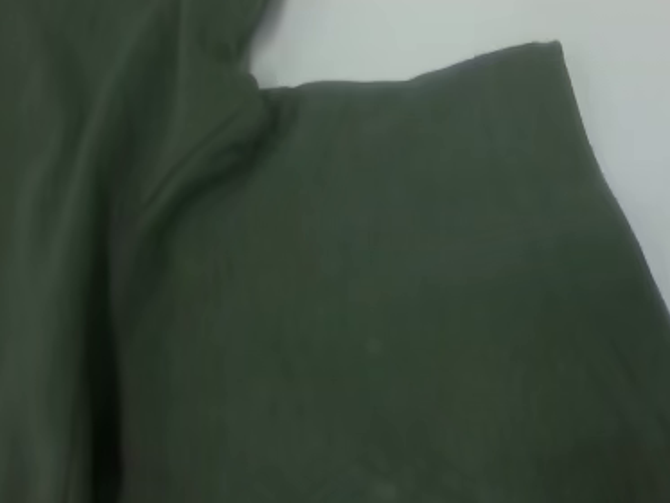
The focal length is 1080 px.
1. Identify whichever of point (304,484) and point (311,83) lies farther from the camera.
point (311,83)
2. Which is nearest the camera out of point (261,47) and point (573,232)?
point (573,232)
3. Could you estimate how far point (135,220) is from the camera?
about 25.6cm
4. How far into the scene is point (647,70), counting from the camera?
about 26.2cm
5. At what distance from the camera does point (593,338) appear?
about 22.9cm
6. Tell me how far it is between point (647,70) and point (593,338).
about 7.3cm
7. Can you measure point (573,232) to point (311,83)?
about 7.6cm
